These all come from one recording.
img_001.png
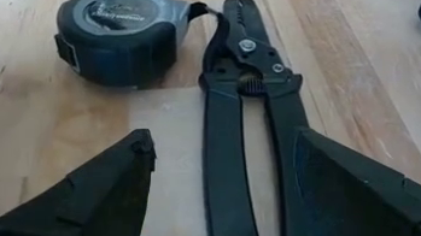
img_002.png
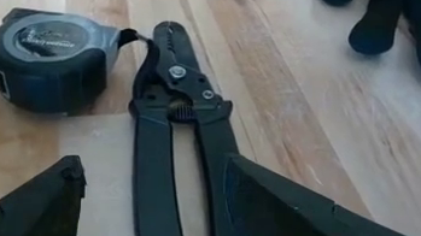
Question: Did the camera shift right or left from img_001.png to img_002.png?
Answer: Right

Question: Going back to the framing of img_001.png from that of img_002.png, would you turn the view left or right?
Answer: Left

